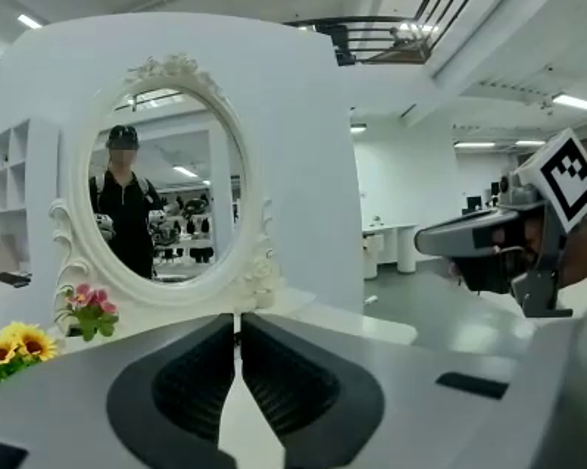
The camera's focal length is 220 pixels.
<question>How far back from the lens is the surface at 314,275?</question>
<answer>35.3 in.</answer>
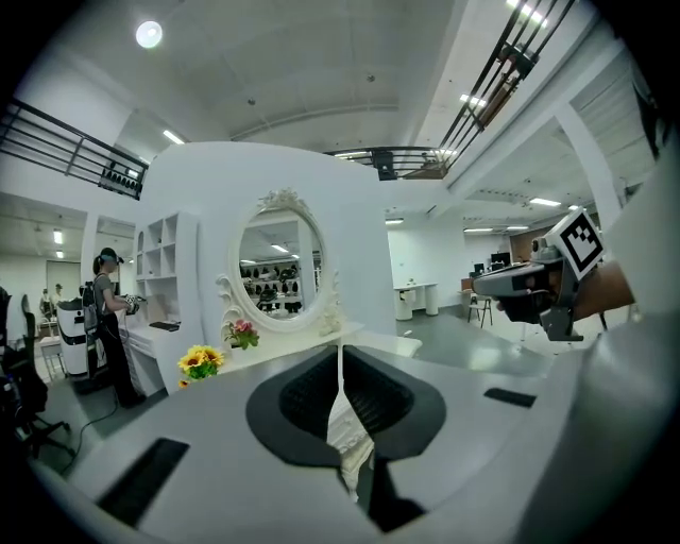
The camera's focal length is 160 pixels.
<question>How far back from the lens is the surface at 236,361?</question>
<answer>18.8 in.</answer>
